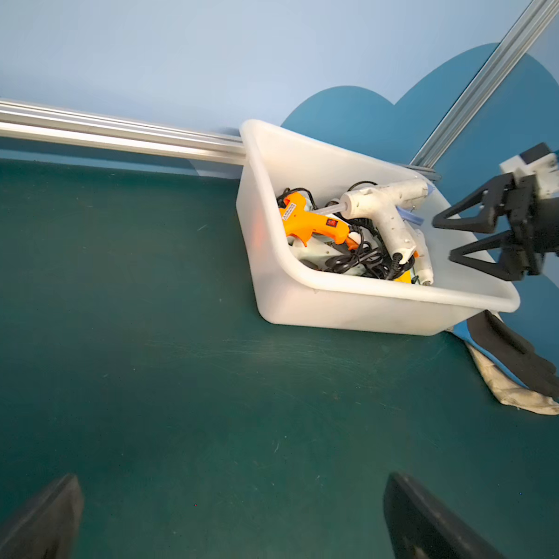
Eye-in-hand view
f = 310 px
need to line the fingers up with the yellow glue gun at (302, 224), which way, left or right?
right
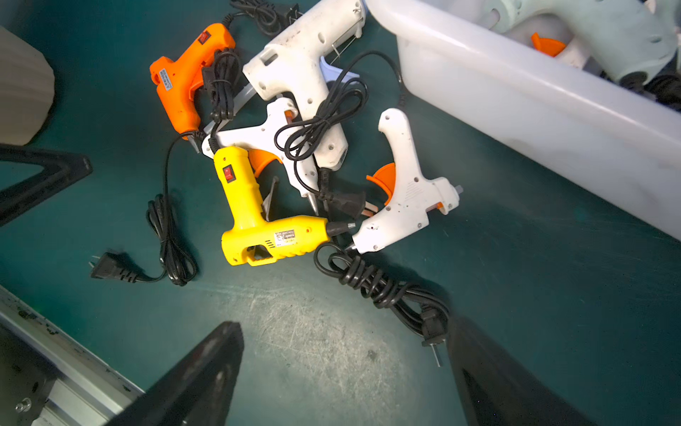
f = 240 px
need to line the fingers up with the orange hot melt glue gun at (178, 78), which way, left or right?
left
